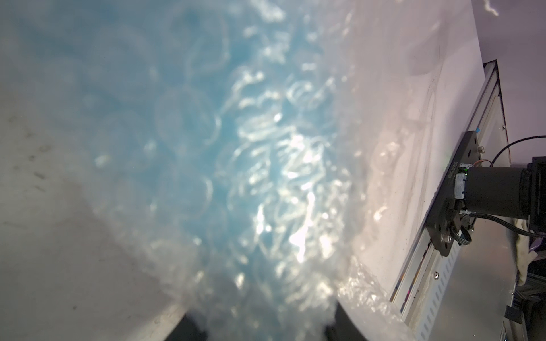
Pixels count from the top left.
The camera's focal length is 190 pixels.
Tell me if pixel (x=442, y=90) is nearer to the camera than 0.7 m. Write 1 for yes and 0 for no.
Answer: 1
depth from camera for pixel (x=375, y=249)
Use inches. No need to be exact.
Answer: 8
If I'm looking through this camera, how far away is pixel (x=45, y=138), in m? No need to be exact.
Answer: 0.08
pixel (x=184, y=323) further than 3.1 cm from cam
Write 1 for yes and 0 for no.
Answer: 1
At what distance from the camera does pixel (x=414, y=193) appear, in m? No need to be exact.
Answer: 0.23
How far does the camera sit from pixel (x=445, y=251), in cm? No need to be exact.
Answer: 27
